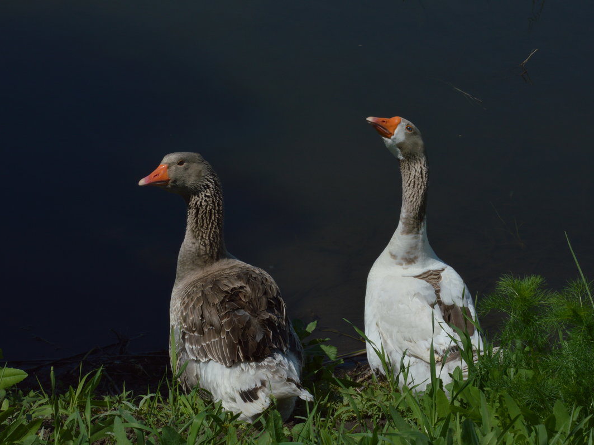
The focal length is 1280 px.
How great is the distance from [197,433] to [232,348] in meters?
1.30

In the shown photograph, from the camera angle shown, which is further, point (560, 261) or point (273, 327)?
point (560, 261)

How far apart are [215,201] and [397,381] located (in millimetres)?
2511

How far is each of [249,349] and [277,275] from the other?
15.3ft

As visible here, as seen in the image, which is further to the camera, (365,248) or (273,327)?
(365,248)

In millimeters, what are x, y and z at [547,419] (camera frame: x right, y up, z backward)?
(1117, -876, -5705)

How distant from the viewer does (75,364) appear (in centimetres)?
979

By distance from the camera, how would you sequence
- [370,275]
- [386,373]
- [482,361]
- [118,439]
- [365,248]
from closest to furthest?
[118,439] < [482,361] < [386,373] < [370,275] < [365,248]

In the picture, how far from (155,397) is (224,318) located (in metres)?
0.63

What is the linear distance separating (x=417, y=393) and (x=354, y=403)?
2.13ft

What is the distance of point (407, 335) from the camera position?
8.48m

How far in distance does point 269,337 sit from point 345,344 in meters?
3.45

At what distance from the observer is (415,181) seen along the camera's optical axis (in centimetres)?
1018

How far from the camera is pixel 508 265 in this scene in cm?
1282

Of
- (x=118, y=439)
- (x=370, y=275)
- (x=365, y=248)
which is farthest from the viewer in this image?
(x=365, y=248)

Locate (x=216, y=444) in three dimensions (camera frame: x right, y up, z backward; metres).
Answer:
(-0.40, -1.11, -6.41)

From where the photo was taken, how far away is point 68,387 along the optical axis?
351 inches

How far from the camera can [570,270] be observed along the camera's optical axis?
1288 cm

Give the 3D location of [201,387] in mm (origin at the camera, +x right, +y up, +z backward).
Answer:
(-576, -998, -7759)

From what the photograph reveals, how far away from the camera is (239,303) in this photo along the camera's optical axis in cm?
801

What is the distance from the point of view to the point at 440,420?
6291mm

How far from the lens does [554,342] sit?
6.92 m

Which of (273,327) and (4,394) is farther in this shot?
(273,327)
